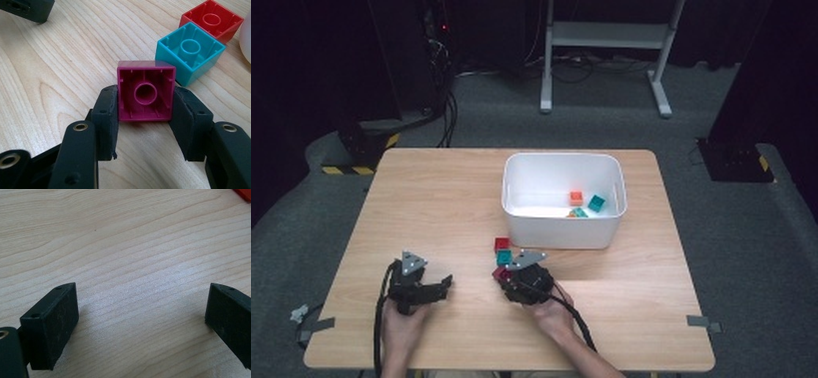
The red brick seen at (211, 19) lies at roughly 4.9 inches from the camera.
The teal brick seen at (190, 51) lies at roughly 4.6 inches from the camera.
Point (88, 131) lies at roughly 2.6 inches from the camera.
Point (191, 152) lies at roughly 2.9 inches from the camera.
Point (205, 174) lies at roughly 3.7 inches from the camera.
